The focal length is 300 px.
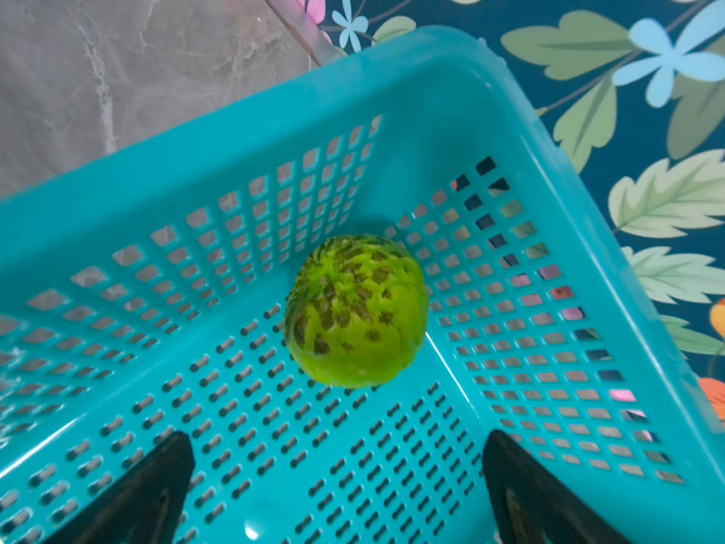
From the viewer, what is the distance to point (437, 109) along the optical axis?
0.13 m

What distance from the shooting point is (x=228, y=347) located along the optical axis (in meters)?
0.16

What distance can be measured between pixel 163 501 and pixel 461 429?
17.9cm

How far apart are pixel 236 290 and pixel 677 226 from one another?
0.26 metres

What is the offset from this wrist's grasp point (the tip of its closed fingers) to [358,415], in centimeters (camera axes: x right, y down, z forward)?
(0.3, 2.9, 8.7)

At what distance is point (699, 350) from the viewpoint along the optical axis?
0.763 feet

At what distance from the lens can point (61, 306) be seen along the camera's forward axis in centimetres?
8.5

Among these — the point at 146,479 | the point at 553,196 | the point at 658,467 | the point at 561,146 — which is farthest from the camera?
the point at 561,146

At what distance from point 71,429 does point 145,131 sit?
0.15 meters

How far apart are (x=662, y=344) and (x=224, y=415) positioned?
7.83 inches

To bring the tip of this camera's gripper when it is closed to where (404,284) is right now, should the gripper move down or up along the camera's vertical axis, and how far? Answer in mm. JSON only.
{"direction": "up", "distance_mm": 46}

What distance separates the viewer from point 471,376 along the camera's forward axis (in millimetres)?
205

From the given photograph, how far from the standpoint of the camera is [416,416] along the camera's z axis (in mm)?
194

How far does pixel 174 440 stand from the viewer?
0.285ft

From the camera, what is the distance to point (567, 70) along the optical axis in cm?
17.6

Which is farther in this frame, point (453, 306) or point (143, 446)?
point (453, 306)

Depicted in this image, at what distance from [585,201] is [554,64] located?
100 mm

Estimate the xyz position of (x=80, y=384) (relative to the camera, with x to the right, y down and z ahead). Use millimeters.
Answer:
(-123, 46, 124)

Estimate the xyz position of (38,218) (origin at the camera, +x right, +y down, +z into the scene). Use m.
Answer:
(-0.075, -0.012, 0.066)

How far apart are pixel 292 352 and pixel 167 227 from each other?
70mm

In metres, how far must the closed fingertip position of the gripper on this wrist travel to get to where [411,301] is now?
0.06

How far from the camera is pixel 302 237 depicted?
159 millimetres

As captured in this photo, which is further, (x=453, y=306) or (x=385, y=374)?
(x=453, y=306)

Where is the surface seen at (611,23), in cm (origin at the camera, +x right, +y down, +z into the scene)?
(12.0, -11.3, 15.6)

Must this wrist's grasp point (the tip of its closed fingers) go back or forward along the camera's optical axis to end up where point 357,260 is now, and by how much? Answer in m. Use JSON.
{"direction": "forward", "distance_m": 0.038}

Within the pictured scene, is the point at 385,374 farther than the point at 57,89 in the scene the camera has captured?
No

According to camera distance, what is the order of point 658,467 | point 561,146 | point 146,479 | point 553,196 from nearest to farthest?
point 146,479, point 553,196, point 658,467, point 561,146
